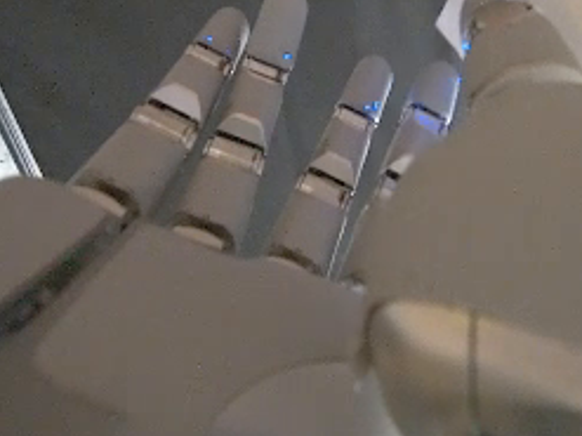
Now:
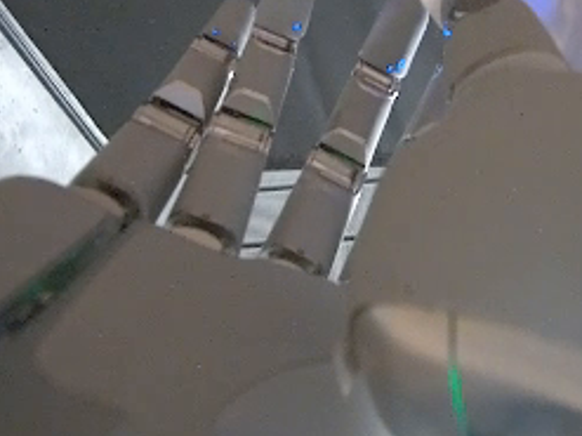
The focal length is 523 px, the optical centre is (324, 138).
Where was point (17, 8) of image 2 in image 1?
[29, 126]
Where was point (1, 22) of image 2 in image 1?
[9, 137]
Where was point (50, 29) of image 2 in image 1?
[56, 150]
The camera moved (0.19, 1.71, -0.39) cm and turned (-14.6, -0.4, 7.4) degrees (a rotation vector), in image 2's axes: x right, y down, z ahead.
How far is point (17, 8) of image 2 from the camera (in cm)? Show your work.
In image 1: (29, 126)
Lens distortion: small, but non-square pixels can throw off triangulation
Depth ≈ 69.8 cm
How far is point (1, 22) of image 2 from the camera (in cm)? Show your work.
In image 1: (9, 137)
Lens distortion: small, but non-square pixels can throw off triangulation
Depth ≈ 71.8 cm
